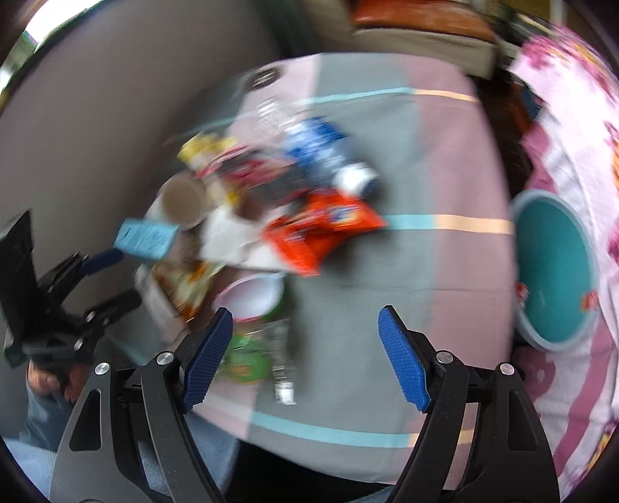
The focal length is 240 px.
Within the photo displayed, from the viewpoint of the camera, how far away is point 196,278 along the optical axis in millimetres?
240

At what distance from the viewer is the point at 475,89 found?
24.4cm

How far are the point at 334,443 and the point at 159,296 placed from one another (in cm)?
23.4

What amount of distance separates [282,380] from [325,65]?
47.9cm

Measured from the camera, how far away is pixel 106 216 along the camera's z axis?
376 mm

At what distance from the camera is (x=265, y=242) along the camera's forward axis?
247 mm

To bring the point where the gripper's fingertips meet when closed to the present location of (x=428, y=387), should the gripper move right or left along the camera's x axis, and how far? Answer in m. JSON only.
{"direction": "right", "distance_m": 0.039}

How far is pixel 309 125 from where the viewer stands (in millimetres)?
210

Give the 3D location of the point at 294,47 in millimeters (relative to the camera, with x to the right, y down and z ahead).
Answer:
(-52, -916, 787)

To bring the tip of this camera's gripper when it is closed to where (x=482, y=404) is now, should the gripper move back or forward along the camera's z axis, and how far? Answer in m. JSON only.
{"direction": "back", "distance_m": 0.075}

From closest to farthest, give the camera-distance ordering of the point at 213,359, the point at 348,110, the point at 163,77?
the point at 213,359, the point at 348,110, the point at 163,77

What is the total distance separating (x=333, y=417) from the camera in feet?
0.586

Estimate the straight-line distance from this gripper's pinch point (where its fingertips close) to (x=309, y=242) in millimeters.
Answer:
77

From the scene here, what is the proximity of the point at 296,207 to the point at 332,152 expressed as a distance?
61mm

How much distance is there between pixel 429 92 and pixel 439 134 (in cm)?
9.4

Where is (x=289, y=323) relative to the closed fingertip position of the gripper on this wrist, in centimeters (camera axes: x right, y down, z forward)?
(-1.7, 3.4, 9.1)

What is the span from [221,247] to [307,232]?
103mm

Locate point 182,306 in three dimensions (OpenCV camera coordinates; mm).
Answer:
(-135, 62, 230)

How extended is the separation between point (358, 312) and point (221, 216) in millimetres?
171

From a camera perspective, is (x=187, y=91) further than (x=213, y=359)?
Yes

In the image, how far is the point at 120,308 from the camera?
13.9cm

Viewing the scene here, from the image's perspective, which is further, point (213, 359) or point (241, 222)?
point (241, 222)

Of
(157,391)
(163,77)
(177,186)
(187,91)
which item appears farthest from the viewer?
(187,91)

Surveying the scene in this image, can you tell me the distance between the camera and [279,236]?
0.666ft

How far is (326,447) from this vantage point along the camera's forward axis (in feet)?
0.551

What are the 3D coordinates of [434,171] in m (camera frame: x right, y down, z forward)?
(0.139, -0.085, 0.220)

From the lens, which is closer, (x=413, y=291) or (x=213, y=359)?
(x=213, y=359)
